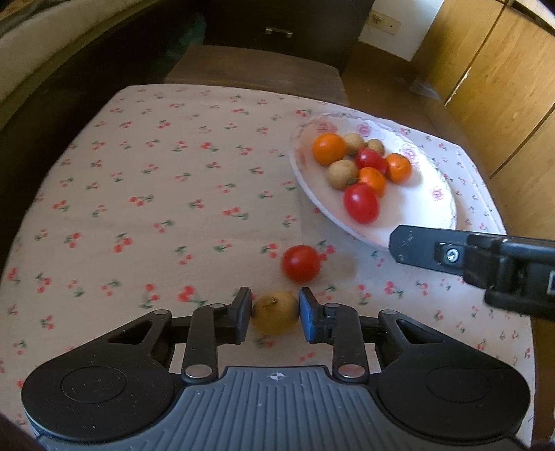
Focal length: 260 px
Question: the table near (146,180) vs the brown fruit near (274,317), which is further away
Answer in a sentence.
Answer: For the table near (146,180) versus the brown fruit near (274,317), the deeper object is the table.

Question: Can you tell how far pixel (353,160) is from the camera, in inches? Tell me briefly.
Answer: The depth of pixel (353,160) is 10.3 in.

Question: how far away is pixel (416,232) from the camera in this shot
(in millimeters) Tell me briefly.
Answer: Along the camera's viewing axis, pixel (416,232) is 111 mm out.

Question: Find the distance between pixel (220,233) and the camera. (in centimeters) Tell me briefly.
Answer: The distance between the lens and pixel (220,233) is 19.5 cm.

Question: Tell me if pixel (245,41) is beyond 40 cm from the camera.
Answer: yes

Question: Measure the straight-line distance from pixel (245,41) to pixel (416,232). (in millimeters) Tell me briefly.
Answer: From pixel (245,41) to pixel (416,232) it is 922 mm.

